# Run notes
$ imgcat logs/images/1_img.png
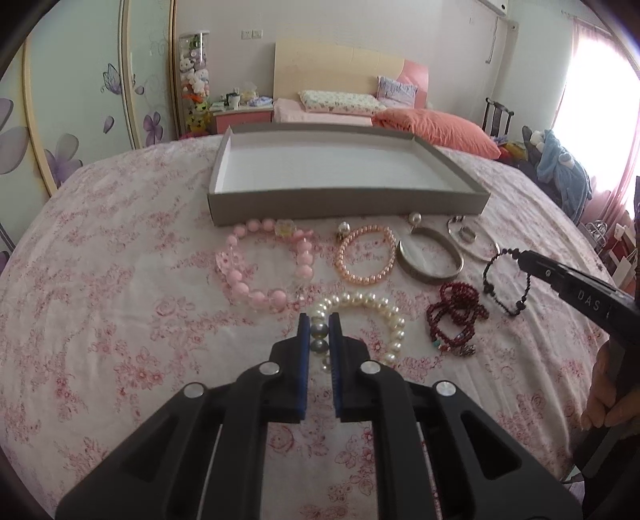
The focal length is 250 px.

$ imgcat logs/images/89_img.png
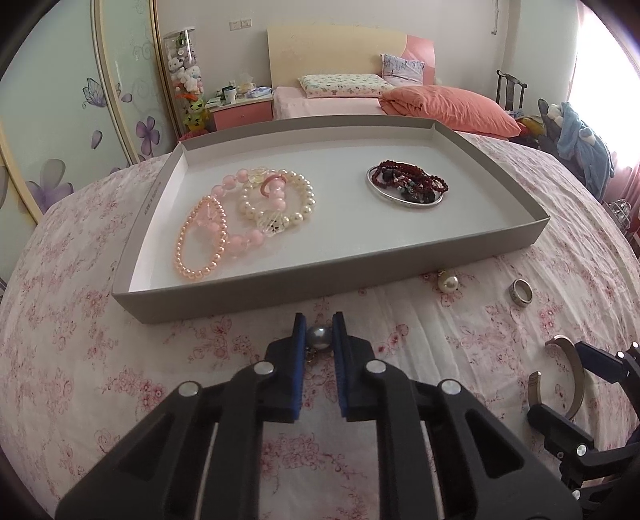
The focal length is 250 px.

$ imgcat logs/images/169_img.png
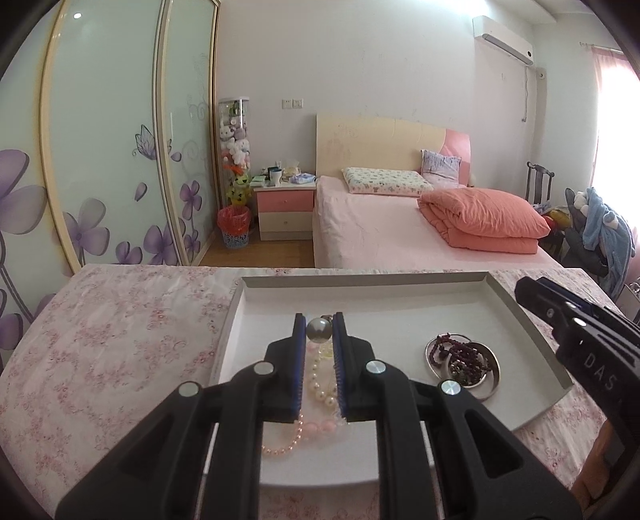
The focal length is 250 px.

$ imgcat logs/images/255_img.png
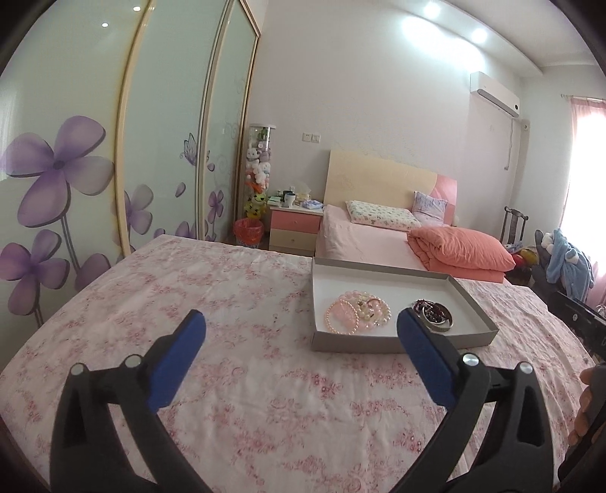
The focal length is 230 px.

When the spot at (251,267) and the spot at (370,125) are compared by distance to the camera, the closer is the spot at (251,267).
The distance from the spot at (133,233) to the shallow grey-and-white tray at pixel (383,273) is 39.6 inches.
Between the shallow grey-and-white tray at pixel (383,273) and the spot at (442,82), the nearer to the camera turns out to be the shallow grey-and-white tray at pixel (383,273).
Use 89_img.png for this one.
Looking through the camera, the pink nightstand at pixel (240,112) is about 58.7 inches away.
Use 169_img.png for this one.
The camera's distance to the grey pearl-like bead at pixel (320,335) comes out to 5.0 inches.
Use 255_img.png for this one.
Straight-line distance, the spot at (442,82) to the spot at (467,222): 67.8 inches.
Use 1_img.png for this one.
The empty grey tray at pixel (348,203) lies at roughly 8.8 inches from the camera.
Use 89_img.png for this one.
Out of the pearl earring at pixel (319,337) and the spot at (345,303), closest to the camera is the pearl earring at pixel (319,337).
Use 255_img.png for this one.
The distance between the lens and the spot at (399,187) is 86.4 inches.
